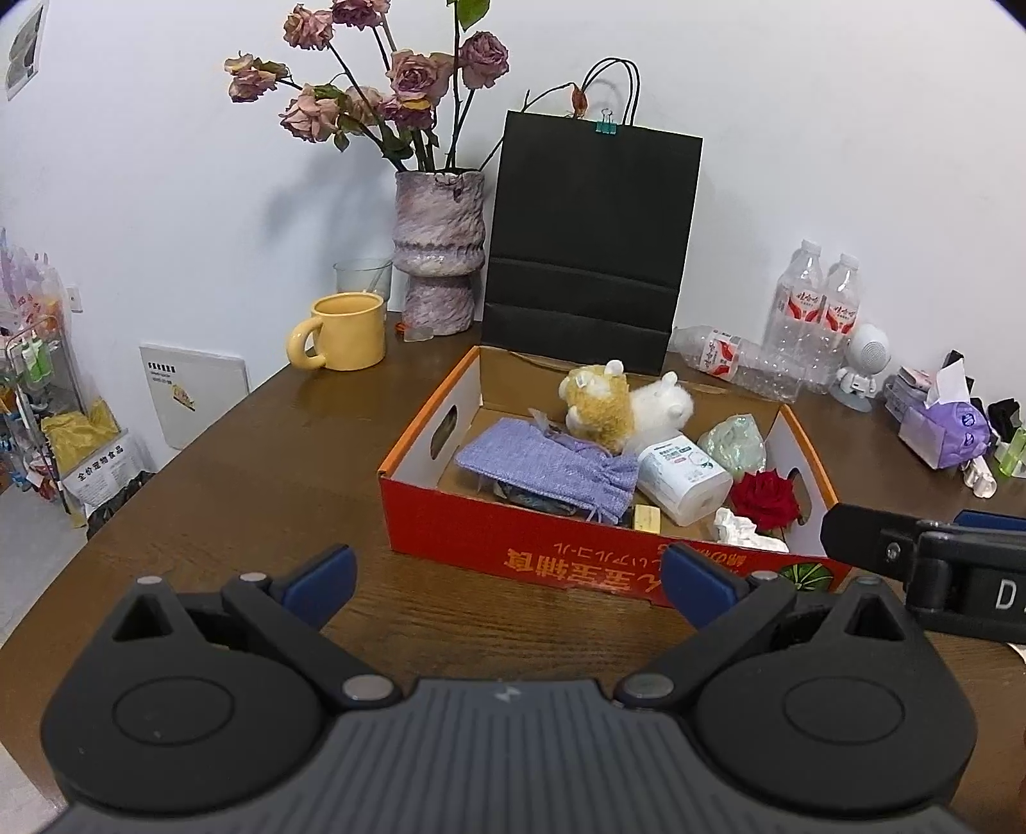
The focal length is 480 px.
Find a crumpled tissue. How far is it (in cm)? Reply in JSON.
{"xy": [744, 530], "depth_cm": 33.2}
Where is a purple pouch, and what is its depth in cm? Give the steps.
Location: (552, 466)
Opposite edges: (472, 441), (632, 494)
Span in pixels = sqrt((632 - 472)^2 + (494 - 441)^2) = 169 px
True span: about 13.4 cm
Depth = focal length * true span / span in pixels = 480 * 13.4 / 169 = 38.1 cm
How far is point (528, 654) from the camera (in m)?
0.276
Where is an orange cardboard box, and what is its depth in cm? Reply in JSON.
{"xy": [424, 417], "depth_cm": 36.4}
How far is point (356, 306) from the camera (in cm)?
61.6
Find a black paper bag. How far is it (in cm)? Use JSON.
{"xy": [590, 238], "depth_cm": 57.1}
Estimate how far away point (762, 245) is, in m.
0.616
